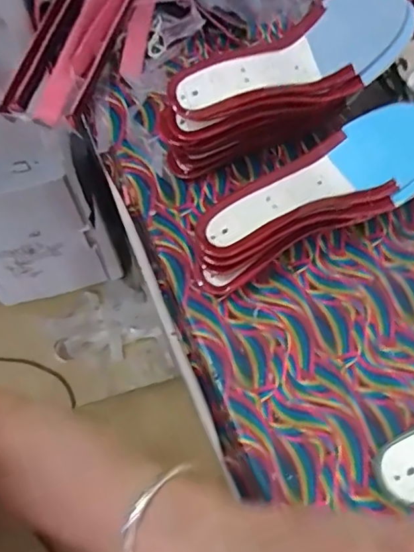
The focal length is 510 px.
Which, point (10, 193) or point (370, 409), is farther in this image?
point (10, 193)

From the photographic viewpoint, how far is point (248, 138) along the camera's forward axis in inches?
20.21

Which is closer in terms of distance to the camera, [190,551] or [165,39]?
[190,551]

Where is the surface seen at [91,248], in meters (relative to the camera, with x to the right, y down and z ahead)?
(-0.239, -0.053, 1.107)

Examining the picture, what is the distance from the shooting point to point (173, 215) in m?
0.523

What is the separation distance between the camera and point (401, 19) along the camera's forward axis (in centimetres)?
47.7

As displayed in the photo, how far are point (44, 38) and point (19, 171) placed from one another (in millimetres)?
309

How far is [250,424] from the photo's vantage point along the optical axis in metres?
0.421

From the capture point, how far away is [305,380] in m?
0.433

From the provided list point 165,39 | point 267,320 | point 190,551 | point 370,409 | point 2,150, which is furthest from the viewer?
point 2,150

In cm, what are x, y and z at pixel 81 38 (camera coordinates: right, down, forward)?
(-13.9, -26.5, 60.5)

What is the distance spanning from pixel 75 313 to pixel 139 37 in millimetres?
730

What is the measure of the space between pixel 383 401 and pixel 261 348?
0.113 metres

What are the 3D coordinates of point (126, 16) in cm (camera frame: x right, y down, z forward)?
(-9.0, -29.7, 61.9)

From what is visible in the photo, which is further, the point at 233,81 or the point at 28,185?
the point at 28,185

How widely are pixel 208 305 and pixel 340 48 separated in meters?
0.275

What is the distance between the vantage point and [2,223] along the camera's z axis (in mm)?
978

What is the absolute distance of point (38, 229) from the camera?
3.326 ft

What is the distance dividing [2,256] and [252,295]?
74.2 cm

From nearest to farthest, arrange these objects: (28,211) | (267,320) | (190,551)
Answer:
(190,551) → (267,320) → (28,211)

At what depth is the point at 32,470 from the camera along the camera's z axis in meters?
0.291

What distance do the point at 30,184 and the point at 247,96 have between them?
54.4 centimetres

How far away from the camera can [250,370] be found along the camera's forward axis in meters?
0.438
